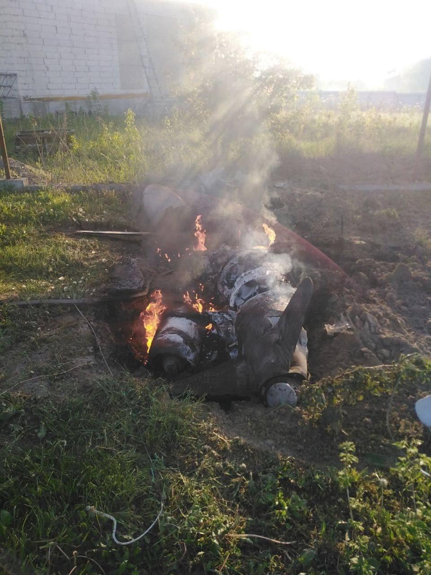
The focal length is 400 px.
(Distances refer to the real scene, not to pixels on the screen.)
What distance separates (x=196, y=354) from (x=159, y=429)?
127cm

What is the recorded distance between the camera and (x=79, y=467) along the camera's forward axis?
226 centimetres

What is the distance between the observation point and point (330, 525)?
2.09 meters

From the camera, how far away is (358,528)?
198cm

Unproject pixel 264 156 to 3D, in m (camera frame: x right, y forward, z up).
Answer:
(1.09, 9.07, 2.94)

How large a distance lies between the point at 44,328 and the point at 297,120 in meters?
9.30

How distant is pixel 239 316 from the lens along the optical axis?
387 cm

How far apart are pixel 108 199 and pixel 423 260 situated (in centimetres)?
474

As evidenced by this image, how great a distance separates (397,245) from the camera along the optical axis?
18.5ft

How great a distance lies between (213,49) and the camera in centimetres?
962

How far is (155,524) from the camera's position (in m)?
2.05

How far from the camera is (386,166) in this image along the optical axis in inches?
361

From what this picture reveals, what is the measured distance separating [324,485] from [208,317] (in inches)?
85.0

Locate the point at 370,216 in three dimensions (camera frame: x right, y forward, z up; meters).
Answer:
(2.50, 6.53, 1.15)

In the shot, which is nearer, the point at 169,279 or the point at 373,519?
the point at 373,519

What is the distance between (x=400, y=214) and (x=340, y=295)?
3.17 metres

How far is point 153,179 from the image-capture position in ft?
23.9

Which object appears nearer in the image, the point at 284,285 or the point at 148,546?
the point at 148,546

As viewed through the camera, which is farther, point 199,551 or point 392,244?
point 392,244

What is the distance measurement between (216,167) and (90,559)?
24.5 ft

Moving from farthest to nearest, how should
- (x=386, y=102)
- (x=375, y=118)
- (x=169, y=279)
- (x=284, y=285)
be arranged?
(x=386, y=102)
(x=375, y=118)
(x=169, y=279)
(x=284, y=285)

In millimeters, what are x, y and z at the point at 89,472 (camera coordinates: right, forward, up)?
(-693, 2217, -1015)

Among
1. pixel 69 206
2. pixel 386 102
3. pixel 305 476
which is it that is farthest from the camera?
pixel 386 102
